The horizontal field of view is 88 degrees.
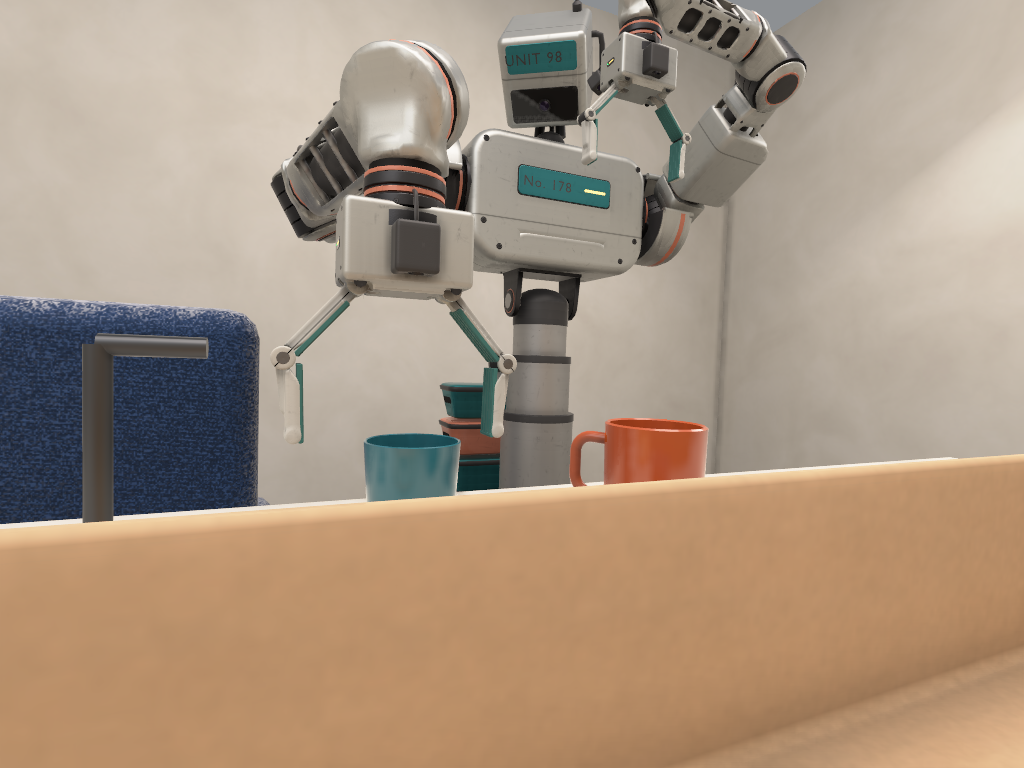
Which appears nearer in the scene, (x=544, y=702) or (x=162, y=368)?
(x=544, y=702)

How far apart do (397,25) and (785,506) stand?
2.592m

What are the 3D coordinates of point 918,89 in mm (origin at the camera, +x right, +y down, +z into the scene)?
(1592, -1153, 2081)

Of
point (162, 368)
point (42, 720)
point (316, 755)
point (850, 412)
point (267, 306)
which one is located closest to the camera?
point (42, 720)

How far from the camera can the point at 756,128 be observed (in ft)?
3.376

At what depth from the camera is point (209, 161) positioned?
1.966 m

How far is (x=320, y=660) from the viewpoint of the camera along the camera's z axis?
0.133 metres

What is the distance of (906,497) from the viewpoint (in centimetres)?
22.4

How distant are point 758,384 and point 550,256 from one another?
208.7 centimetres

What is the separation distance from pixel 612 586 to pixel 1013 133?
251.8cm

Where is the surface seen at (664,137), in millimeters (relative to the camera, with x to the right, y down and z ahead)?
(794, -1284, 2767)

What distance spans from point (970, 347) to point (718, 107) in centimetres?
156.8

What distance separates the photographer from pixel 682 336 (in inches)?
113.62

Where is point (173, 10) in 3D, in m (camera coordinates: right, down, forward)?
(-1.208, -1.333, 1.897)

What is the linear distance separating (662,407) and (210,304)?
2167 mm

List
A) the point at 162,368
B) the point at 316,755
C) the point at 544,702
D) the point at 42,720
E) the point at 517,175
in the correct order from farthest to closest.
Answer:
1. the point at 517,175
2. the point at 162,368
3. the point at 544,702
4. the point at 316,755
5. the point at 42,720

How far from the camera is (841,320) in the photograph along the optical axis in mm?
2356

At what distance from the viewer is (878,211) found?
2.215 m

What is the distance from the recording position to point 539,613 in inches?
6.17

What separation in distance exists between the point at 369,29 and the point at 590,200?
1.676 meters

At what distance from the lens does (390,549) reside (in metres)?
0.138

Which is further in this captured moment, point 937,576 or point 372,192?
point 372,192

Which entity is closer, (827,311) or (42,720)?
(42,720)
